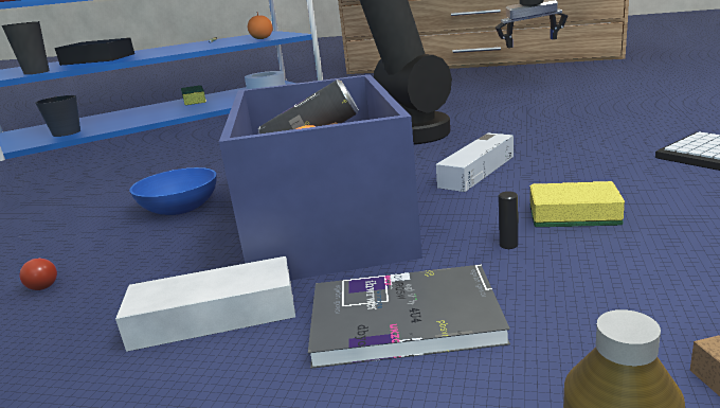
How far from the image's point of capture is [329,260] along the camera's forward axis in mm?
654

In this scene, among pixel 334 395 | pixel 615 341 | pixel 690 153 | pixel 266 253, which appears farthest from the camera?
pixel 690 153

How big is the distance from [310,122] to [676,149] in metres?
0.572

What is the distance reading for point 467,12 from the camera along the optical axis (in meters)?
1.755

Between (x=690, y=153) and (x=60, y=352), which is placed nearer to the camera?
(x=60, y=352)

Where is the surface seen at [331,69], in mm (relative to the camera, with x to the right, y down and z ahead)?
(-102, -495, 2120)

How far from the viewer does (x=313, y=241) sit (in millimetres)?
643

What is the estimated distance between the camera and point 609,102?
1253mm

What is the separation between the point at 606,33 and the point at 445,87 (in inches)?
34.86

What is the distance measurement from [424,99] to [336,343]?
0.678 m

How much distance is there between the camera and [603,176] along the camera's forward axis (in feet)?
2.769

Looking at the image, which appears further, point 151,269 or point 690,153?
point 690,153

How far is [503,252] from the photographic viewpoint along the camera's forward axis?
2.158 ft

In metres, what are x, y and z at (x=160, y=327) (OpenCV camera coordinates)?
(-0.191, 0.119, 0.559)

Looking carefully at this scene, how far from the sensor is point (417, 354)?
0.500m

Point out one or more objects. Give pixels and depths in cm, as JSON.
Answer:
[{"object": "book", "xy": [405, 316], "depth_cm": 53.0}, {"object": "can", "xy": [316, 110], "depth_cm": 76.4}, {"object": "sponge", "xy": [576, 205], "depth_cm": 68.7}, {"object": "bowl", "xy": [173, 185], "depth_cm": 95.7}]

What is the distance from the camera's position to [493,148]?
35.63 inches

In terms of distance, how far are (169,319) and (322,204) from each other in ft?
0.631
